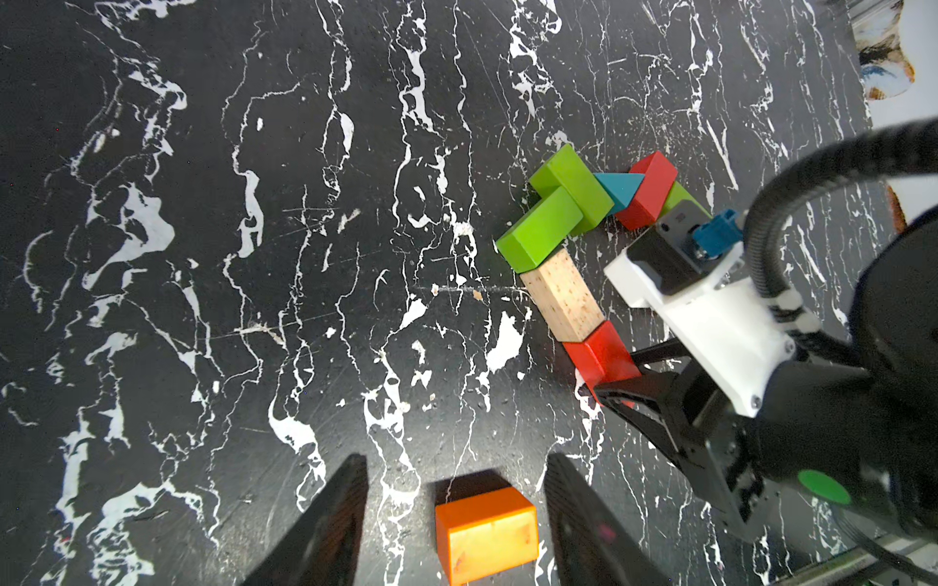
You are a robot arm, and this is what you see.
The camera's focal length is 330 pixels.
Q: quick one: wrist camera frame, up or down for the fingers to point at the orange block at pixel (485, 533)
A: Down, in its own frame.
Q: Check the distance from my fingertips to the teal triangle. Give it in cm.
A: Around 24.6 cm to the teal triangle.
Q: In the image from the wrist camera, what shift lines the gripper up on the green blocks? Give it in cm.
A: You'd go 6.0 cm to the right and 1.6 cm up.
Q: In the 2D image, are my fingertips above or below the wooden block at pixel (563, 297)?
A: The fingertips appear below the wooden block at pixel (563, 297) in the 2D image.
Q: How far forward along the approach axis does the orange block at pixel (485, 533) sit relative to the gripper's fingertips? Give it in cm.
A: The orange block at pixel (485, 533) is 4.9 cm ahead.
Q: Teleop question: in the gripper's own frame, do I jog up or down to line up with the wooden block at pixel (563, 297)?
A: To aim directly at the wooden block at pixel (563, 297), the end effector must shift, in its own frame, down.
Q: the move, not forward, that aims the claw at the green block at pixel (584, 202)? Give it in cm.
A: 9.6 cm to the right and 2.9 cm up, then it's aligned.
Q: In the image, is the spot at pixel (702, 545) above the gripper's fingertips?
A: No.
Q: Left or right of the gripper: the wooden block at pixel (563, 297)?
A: I'd say right.
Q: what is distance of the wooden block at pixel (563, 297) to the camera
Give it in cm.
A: I'd estimate 23.5 cm.
